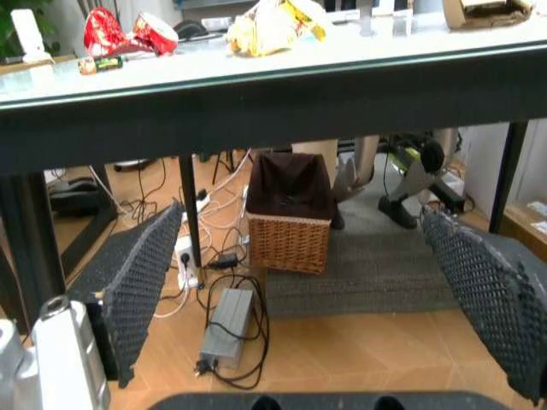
Question: What's the overall length of the wicker basket @ (x=291, y=222)? Report lengths in millimetres. Leave out the unit.
Answer: 292

Question: Please give distance of the wicker basket @ (x=291, y=222) from the red wrapper @ (x=104, y=32). Report lengths in millimetres. Leave out the unit.
Answer: 725

Question: I'm trying to figure out if the red wrapper @ (x=104, y=32) or the wicker basket @ (x=291, y=222) is closer to the camera. Which?
Answer: red wrapper

